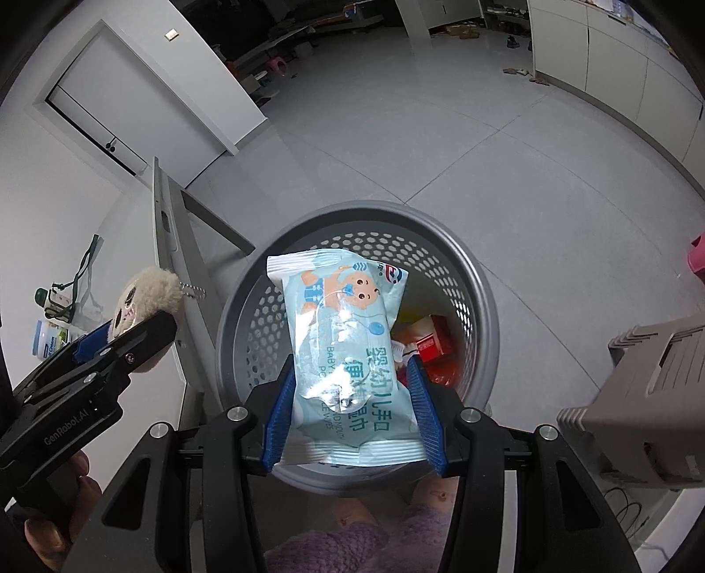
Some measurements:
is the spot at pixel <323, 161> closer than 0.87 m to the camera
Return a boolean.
False
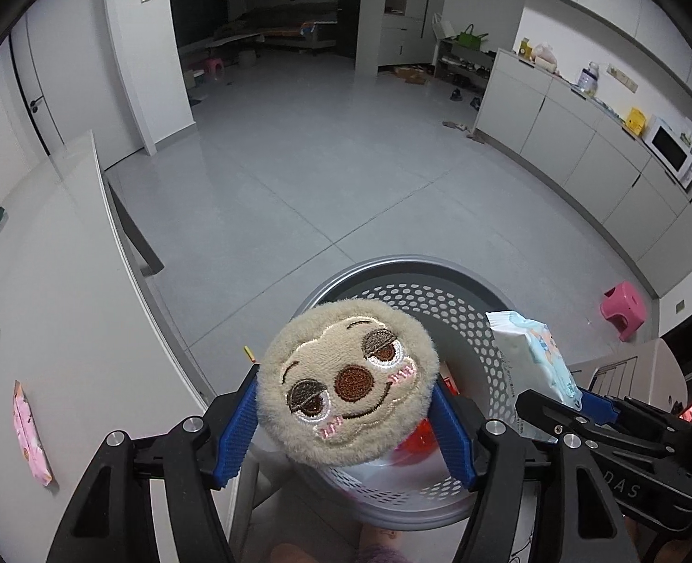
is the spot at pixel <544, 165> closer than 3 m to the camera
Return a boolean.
True
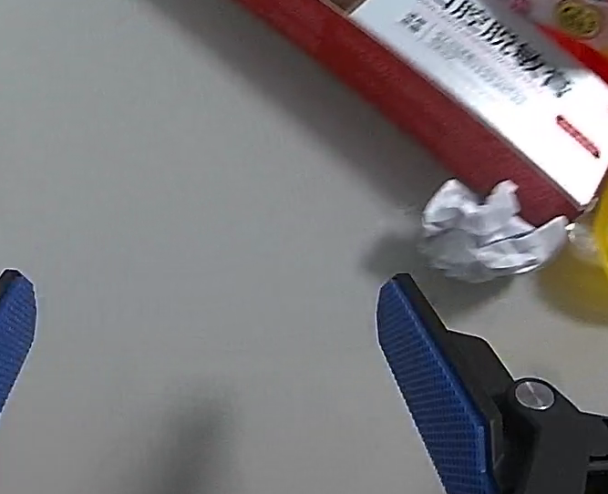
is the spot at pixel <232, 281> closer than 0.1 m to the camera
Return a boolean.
False
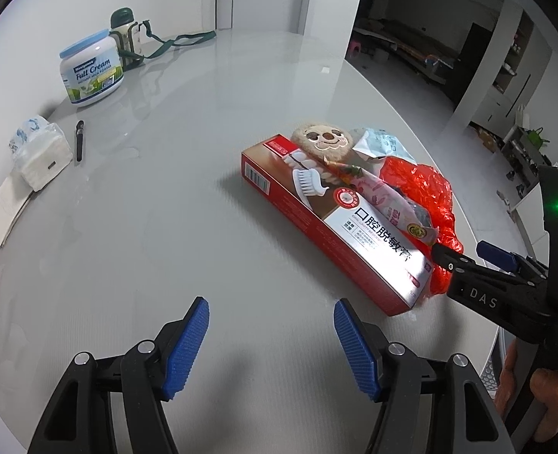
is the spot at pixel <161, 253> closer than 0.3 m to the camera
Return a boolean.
True
